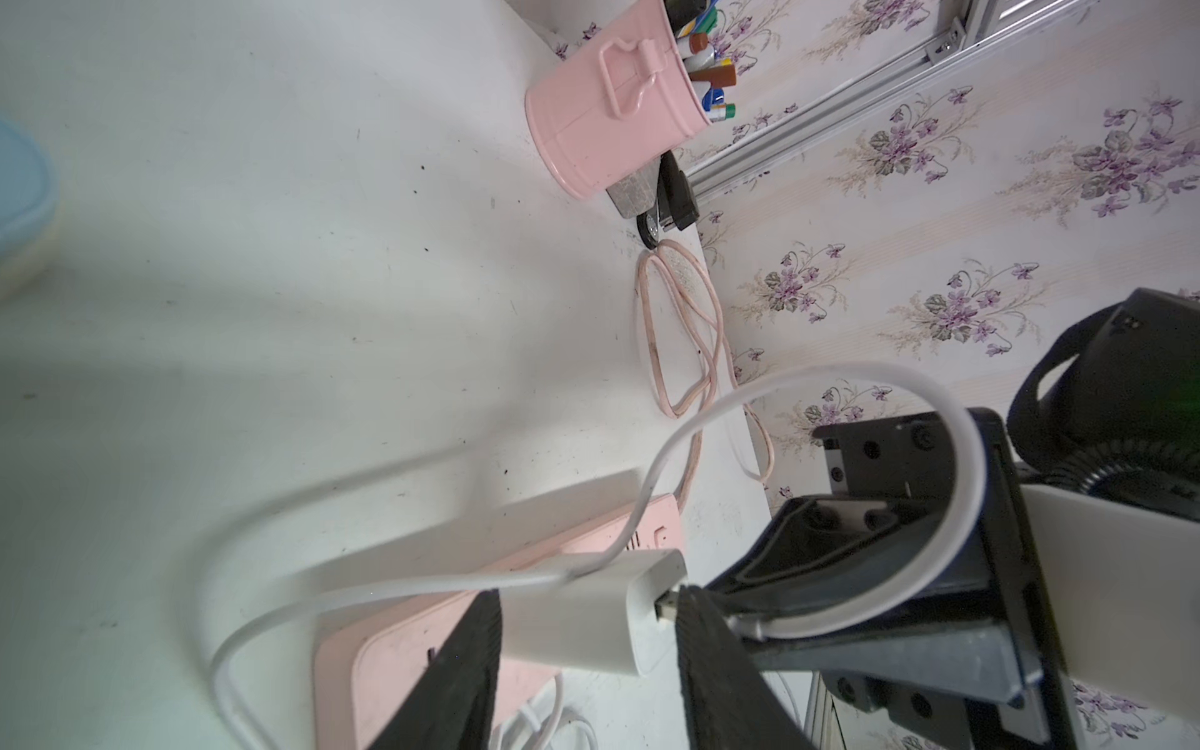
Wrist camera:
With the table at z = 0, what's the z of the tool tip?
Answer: The tips are 9.6 centimeters up.
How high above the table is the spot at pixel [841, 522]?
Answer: Its height is 13.9 centimeters.
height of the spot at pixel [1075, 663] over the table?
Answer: Its height is 18.8 centimeters.
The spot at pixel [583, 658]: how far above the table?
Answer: Its height is 6.8 centimeters.
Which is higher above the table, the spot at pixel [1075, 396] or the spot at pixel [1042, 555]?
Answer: The spot at pixel [1075, 396] is higher.
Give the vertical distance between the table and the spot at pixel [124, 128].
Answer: Its height is 0.0 centimeters.
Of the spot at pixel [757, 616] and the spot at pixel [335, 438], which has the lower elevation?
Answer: It's the spot at pixel [335, 438].
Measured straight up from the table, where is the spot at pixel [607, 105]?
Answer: It's 6.1 centimeters up.
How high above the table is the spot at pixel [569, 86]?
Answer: Its height is 4.0 centimeters.
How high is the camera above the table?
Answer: The camera is at 15.8 centimeters.
